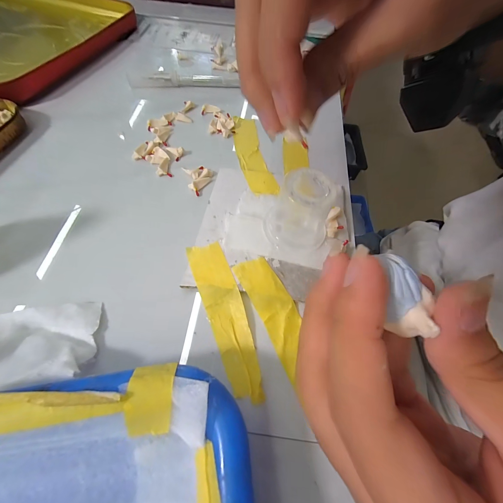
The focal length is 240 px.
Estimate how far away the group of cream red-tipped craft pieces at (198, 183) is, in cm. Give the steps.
Endpoints: (184, 171), (213, 171)
Physical size ≈ 2.1 cm
Size in the image = 213 − 184 = 29 px
Distance from the camera = focal length × physical size ÷ size in the image = 240 × 2.1 ÷ 29 = 17.4 cm
